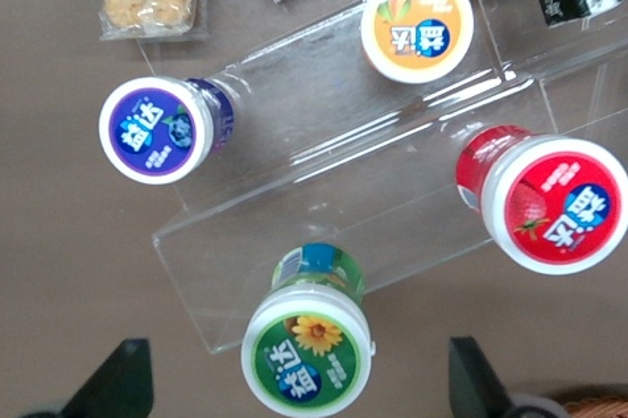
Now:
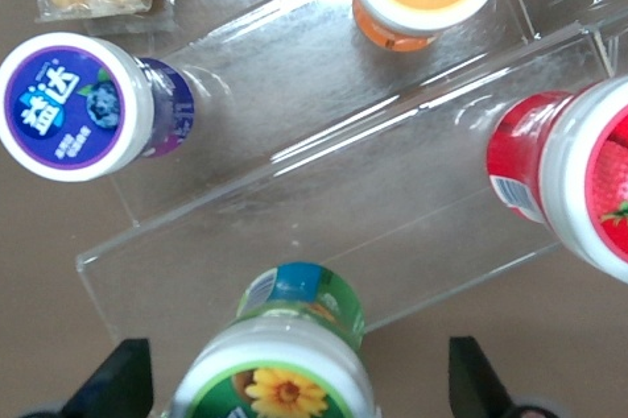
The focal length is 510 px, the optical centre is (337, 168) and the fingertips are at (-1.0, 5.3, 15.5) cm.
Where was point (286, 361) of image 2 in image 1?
[317, 312]
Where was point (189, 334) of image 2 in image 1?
[236, 293]
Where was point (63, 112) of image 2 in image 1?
[152, 135]
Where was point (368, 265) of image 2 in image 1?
[368, 245]
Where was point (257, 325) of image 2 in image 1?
[297, 289]
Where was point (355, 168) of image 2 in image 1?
[360, 175]
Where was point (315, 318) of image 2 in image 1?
[332, 284]
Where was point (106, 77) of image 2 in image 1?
[182, 110]
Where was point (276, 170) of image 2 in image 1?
[301, 176]
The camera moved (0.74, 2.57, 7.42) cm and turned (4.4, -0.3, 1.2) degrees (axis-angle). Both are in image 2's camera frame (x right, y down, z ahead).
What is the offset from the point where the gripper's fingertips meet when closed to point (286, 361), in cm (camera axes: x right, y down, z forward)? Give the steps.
Same point in image 1: (317, 312)
Lens distortion: small
With the camera's turn undone = (317, 312) rotated by (-4.4, 0.3, -1.2) degrees = (323, 356)
Parallax in x = 323 - 286 = 37 px
Pixels from centre = 323 - 337 = -14 px
Depth = (focal length * move right - pixels from centre * move ahead) / parallax = (510 * 0.74 - (-14) * 7.42) / 37 = (377.4 - (-103.88)) / 37 = 481.28 / 37 = 13.0 cm
Right of the camera = (x - centre x) * depth / focal length = (286 - 337) * 13.0 / 510 = -1.3 cm
Down from the camera = (y - centre y) * depth / focal length = (361 - 168) * 13.0 / 510 = 4.9 cm
Offset = (right, down, depth) - fingertips = (-1.3, 4.9, 13.0) - (-1.0, 5.3, 15.5) = (-0.3, -0.4, -2.5) cm
Between the fingers? yes
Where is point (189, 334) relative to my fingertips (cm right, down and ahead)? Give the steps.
Same point in image 1: (236, 293)
Lens distortion: small
With the camera's turn undone = (236, 293) rotated by (-4.4, 0.3, -1.2) degrees = (240, 337)
Parallax in x = 240 - 189 = 51 px
Pixels from centre = 240 - 337 = -97 px
Depth = (focal length * move right - pixels from centre * move ahead) / parallax = (510 * 0.74 - (-97) * 7.42) / 51 = (377.4 - (-719.74)) / 51 = 1097.14 / 51 = 21.5 cm
Right of the camera = (x - centre x) * depth / focal length = (189 - 337) * 21.5 / 510 = -6.2 cm
Down from the camera = (y - centre y) * depth / focal length = (334 - 168) * 21.5 / 510 = 7.0 cm
Offset = (right, down, depth) - fingertips = (-6.2, 7.0, 21.5) - (-1.0, 5.3, 15.5) = (-5.2, 1.7, 6.0) cm
Between the fingers? no
